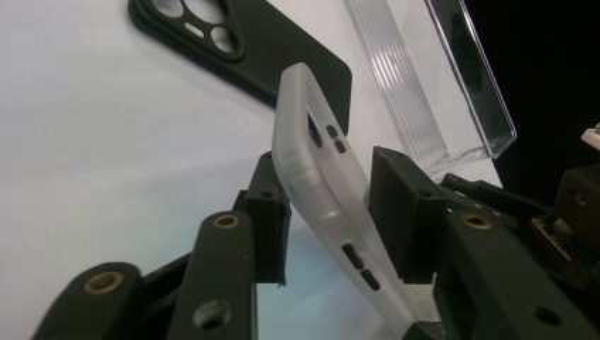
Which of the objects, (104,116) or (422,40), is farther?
(422,40)

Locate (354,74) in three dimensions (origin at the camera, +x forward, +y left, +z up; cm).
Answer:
(28.8, -5.1, 9.0)

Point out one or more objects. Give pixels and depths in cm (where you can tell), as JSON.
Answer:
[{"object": "black phone case", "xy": [269, 48], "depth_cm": 21.2}, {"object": "frosted case", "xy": [317, 162]}, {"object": "clear plastic tray", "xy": [423, 78]}]

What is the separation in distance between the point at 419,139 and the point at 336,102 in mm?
133

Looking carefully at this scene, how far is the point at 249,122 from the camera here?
0.198m

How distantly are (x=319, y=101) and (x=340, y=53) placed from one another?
0.564 feet

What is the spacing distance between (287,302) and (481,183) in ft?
0.455

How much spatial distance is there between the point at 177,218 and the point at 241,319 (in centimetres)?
12.1

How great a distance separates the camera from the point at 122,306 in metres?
0.050

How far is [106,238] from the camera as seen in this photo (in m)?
0.133

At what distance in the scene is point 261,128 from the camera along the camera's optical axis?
0.202 metres

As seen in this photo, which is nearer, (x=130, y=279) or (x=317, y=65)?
(x=130, y=279)

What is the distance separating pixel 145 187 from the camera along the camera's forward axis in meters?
0.148

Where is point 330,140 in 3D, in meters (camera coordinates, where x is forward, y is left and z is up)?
(0.148, -0.014, 0.014)

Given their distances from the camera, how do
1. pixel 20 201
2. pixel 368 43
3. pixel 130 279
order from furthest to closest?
pixel 368 43 → pixel 20 201 → pixel 130 279

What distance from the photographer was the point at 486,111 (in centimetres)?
32.8

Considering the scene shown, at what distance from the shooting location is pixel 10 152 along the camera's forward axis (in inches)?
4.75

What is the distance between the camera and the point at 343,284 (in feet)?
0.698
